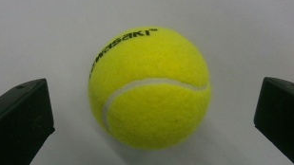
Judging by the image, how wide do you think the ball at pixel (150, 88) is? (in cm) ~5.8 cm.
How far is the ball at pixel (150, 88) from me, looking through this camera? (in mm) ~87 mm.
